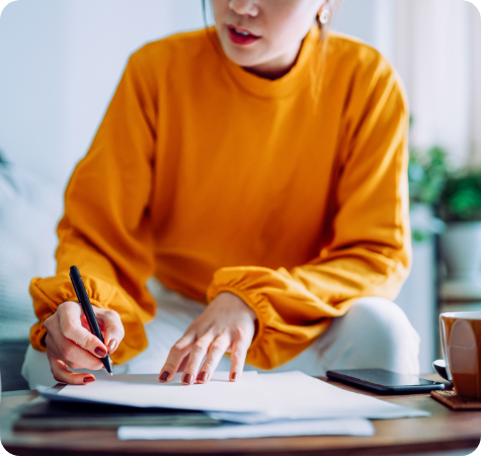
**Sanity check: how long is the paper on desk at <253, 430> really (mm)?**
around 249 mm

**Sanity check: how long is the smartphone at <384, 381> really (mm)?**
around 146 mm

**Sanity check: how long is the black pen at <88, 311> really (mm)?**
around 143 mm

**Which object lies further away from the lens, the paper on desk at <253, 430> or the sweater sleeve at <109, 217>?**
the sweater sleeve

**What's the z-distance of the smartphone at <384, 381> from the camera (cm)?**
around 95.7 cm

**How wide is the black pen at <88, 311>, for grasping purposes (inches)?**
around 0.5 in

